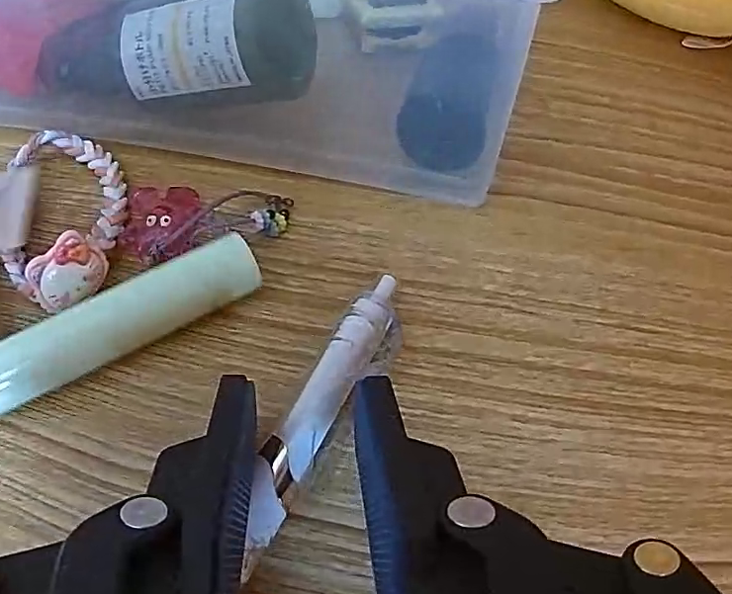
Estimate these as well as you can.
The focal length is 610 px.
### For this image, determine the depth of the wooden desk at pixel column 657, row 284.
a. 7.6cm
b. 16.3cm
b

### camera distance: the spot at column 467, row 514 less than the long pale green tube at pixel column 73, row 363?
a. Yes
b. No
a

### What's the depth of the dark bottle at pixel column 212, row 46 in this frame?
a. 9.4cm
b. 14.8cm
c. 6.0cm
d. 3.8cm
b

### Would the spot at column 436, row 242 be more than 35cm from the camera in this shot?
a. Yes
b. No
b

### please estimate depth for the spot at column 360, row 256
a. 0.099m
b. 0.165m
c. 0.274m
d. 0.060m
b

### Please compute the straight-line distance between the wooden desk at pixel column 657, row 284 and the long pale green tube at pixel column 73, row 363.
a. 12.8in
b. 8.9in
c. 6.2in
c

